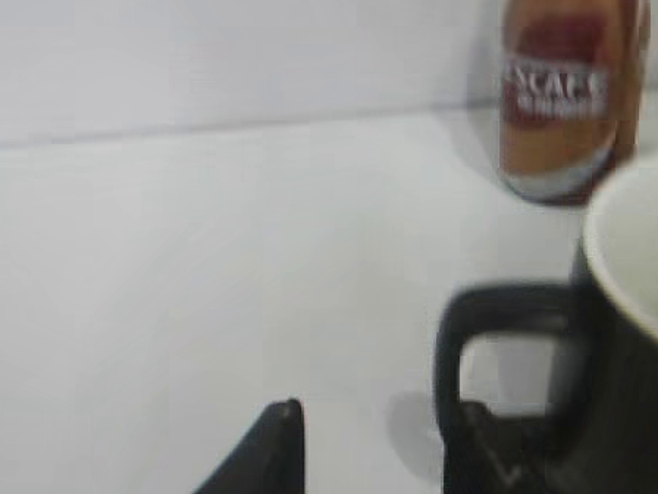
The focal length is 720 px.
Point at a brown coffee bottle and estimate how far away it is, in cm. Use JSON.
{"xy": [577, 19], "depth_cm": 26.6}
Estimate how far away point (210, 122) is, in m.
0.395
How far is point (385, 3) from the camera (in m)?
0.357
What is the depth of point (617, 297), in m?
0.143
